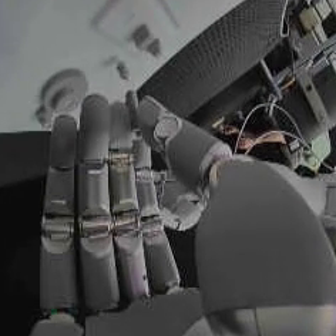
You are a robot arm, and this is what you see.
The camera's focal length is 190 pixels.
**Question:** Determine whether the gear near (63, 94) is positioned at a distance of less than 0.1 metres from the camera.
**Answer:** no

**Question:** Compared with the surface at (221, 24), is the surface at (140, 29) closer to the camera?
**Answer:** yes

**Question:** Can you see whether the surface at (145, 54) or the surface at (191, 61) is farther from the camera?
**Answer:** the surface at (191, 61)

